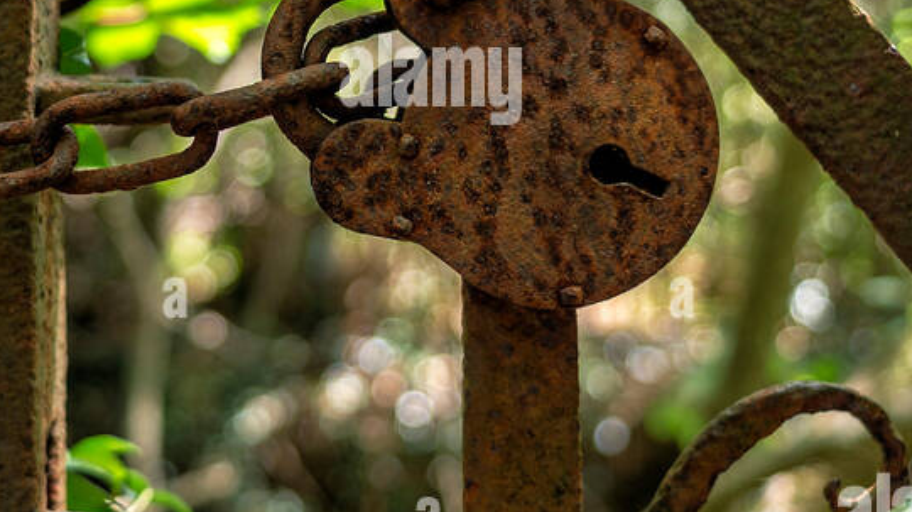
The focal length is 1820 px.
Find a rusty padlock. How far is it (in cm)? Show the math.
Position in the image: (515, 130)
Opposite edges: (264, 43), (703, 201)
Apparent size = √((703 - 264)² + (201 - 43)²) = 467 px
True size ≈ 10.4 cm
Depth = focal length × true size / apparent size = 1820 × 10.4 / 467 = 40.5 cm
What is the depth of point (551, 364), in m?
0.42
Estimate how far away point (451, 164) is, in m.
0.41
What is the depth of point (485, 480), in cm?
42.1
